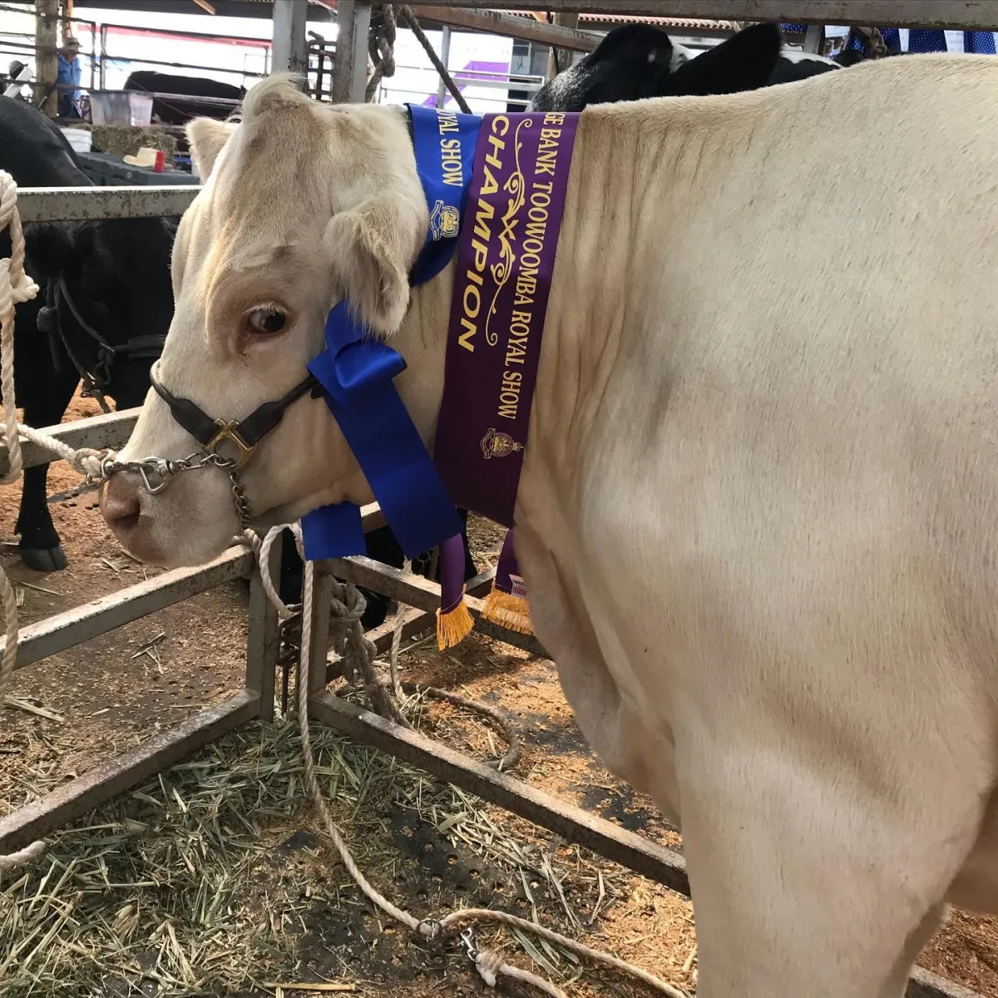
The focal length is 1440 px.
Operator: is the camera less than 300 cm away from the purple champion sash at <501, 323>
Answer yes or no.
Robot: yes
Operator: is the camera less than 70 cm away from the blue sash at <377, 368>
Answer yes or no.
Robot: no
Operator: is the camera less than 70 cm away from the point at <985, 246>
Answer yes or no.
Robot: no
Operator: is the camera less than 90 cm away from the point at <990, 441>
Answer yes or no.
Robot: no
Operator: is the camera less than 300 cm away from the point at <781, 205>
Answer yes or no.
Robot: yes
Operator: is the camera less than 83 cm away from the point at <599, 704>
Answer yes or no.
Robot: no
